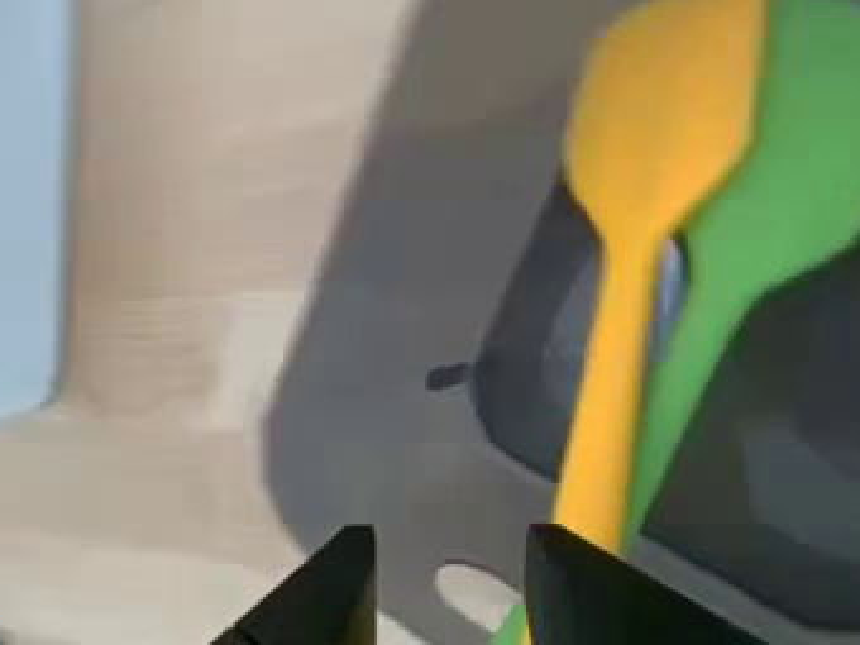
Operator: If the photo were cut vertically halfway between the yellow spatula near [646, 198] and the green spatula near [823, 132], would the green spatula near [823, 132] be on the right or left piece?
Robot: right
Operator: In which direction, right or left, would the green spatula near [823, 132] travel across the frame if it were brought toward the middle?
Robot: left
